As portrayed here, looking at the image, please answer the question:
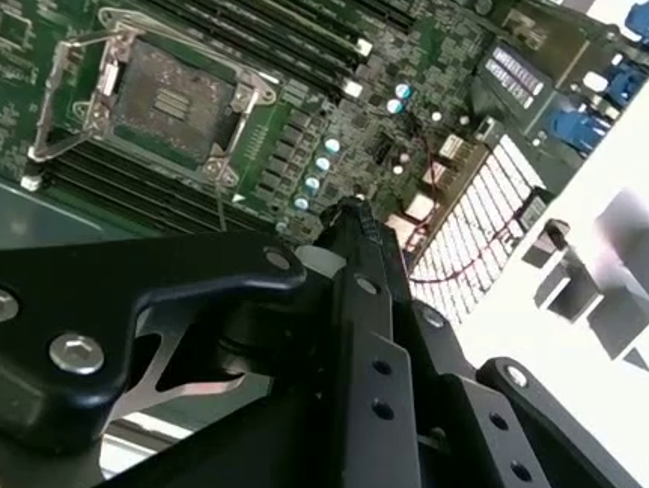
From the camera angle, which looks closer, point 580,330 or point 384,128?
point 384,128

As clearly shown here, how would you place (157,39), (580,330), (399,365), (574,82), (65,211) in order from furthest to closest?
(580,330)
(65,211)
(157,39)
(574,82)
(399,365)

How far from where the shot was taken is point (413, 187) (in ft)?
1.15

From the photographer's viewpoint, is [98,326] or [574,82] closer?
[98,326]

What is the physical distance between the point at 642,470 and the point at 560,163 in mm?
405

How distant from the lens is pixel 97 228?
37.4cm

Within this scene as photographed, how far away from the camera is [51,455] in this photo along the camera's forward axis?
7.2 cm

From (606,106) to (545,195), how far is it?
42mm

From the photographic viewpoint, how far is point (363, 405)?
0.271ft

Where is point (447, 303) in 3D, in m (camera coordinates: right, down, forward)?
(0.055, 0.027, 0.265)

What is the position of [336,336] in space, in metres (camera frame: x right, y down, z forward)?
(0.002, 0.016, 0.100)

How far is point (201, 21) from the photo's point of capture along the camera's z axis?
0.32 meters

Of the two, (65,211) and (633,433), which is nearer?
(65,211)

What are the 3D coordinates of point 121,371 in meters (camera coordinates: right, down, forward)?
(-0.026, 0.016, 0.076)

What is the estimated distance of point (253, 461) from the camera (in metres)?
0.07

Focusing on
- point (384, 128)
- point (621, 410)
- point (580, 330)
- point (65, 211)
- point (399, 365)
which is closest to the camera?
point (399, 365)

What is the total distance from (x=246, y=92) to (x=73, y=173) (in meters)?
0.12

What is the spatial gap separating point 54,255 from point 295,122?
0.875 ft

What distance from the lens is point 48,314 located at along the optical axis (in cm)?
7.9

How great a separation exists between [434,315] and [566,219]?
10.3 centimetres

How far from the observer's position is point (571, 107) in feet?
0.76

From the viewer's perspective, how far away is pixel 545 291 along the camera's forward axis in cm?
37.8

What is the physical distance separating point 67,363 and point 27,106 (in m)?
0.32
